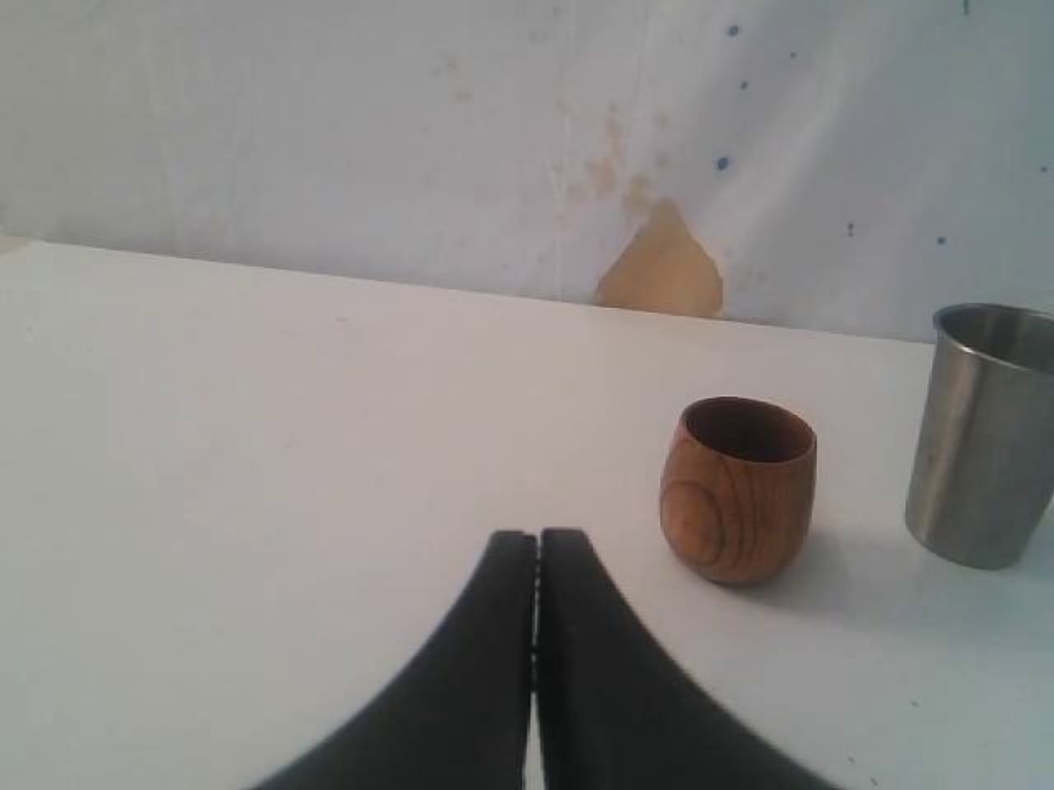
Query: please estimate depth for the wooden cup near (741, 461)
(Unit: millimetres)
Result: 303
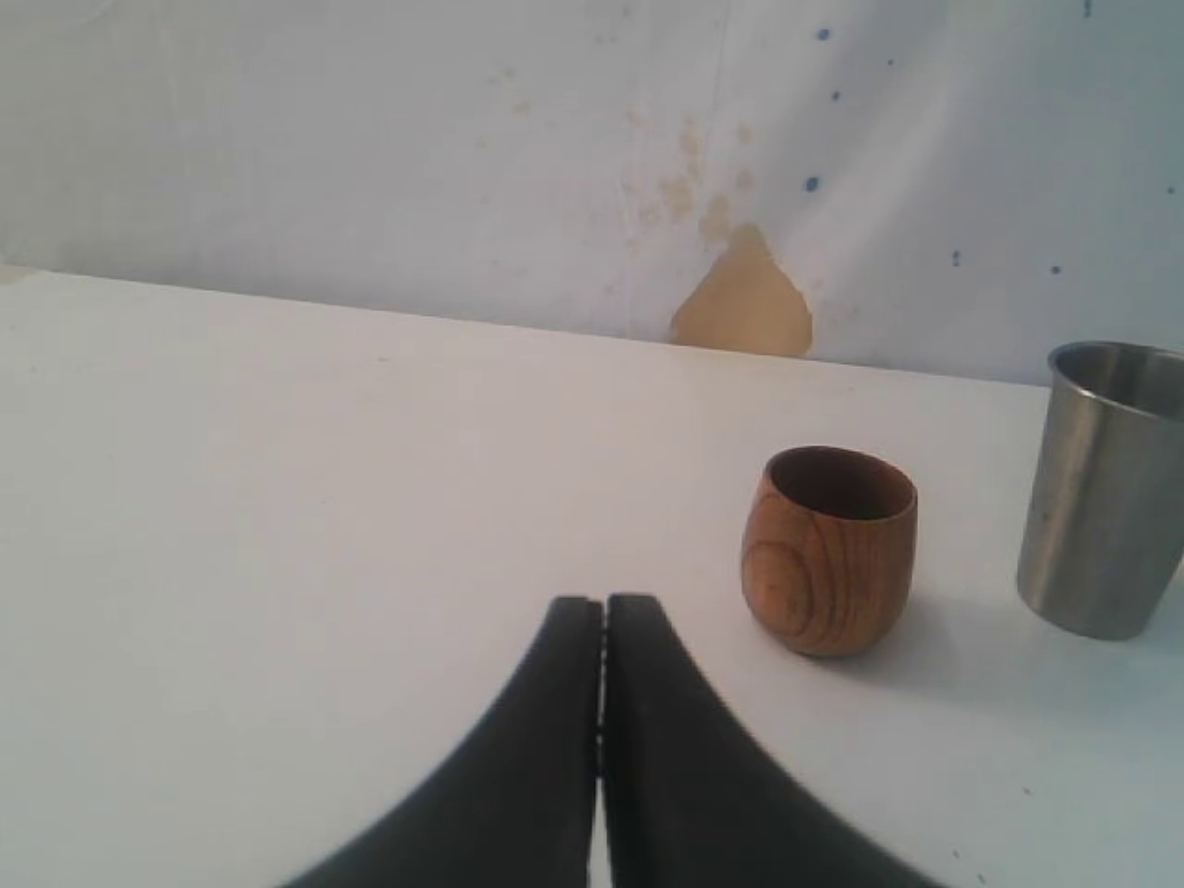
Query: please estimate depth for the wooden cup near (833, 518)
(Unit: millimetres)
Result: 371
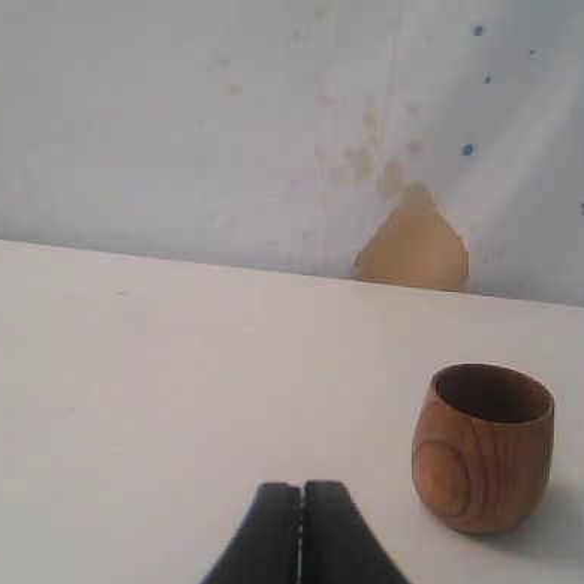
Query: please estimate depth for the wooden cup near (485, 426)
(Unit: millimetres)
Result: 304
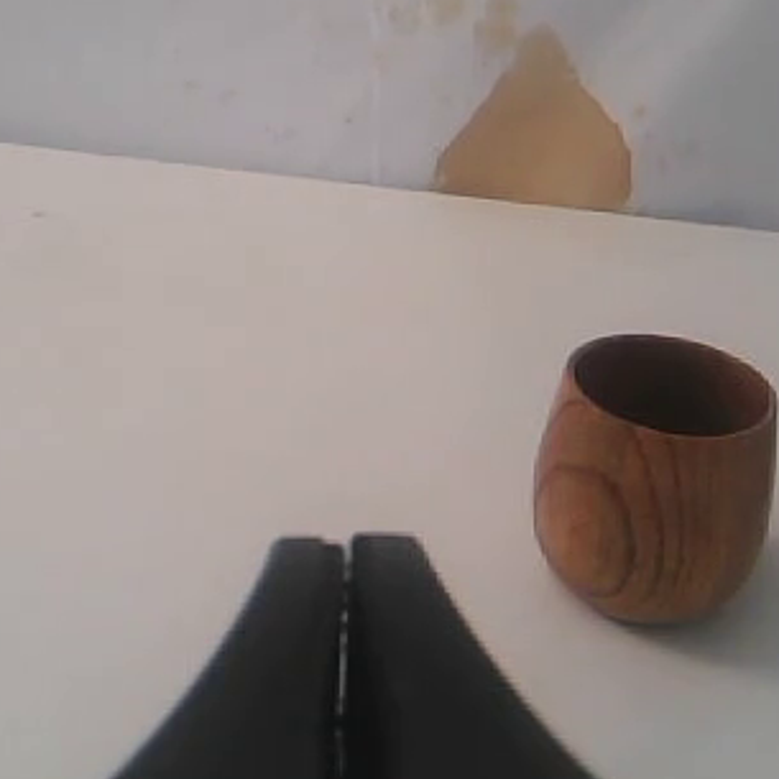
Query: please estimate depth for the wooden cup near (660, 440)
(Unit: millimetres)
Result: 304
